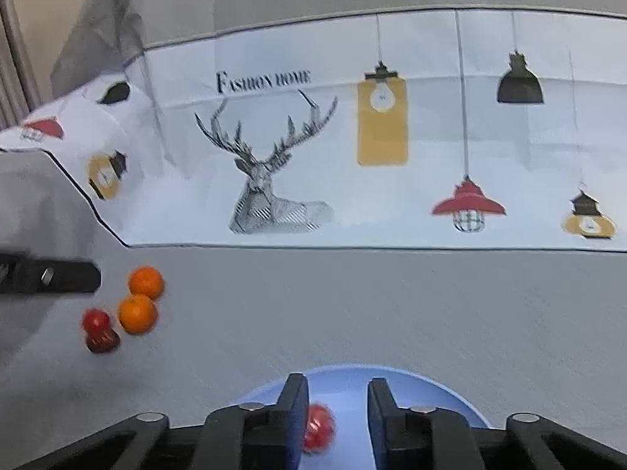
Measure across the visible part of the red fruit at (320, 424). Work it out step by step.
Physical size ≈ 3.1 cm
Endpoints: (316, 452), (324, 405)
Size in pixels = √((324 − 316)² + (452 − 405)²) = 48 px
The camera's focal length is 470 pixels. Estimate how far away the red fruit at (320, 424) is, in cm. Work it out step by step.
Distance = focal length × physical size ÷ size in pixels = 470 × 3.1 ÷ 48 = 30.4 cm
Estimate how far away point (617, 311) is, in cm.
35.1
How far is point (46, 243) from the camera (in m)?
0.437
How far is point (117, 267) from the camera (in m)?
0.502
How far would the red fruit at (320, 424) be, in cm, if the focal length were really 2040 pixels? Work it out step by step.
Distance = focal length × physical size ÷ size in pixels = 2040 × 3.1 ÷ 48 = 131.8 cm
